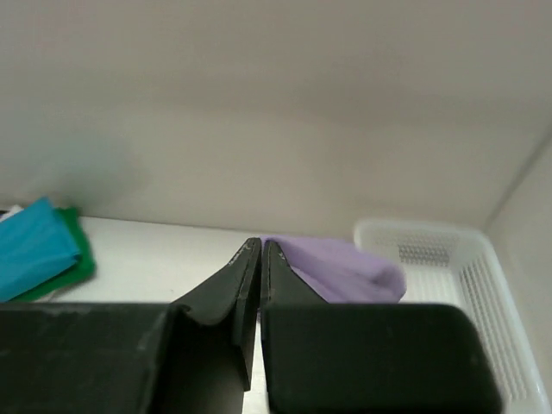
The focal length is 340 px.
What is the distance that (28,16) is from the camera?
47.0cm

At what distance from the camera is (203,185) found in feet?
2.207

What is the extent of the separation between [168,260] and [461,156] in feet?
2.048

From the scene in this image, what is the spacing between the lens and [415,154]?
0.585 meters

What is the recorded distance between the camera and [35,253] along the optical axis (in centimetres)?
67.4

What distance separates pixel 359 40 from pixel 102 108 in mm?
423

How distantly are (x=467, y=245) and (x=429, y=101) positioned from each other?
1.060 feet

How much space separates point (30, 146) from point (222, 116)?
38.4 centimetres

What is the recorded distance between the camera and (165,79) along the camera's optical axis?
0.519m

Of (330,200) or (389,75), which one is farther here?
(330,200)

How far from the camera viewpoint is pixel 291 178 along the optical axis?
64.2cm

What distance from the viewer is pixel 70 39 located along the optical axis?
486 millimetres

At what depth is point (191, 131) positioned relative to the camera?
583 millimetres

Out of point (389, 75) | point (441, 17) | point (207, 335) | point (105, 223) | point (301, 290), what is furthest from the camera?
point (105, 223)

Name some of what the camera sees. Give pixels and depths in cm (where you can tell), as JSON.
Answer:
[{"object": "white lattice basket", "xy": [483, 276], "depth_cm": 64.1}, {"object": "cloth", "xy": [345, 269]}]

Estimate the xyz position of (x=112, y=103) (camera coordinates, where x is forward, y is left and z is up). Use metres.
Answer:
(0.554, 0.271, 0.181)

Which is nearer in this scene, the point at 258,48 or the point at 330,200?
the point at 258,48

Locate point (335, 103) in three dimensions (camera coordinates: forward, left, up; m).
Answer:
(0.529, -0.092, 0.170)
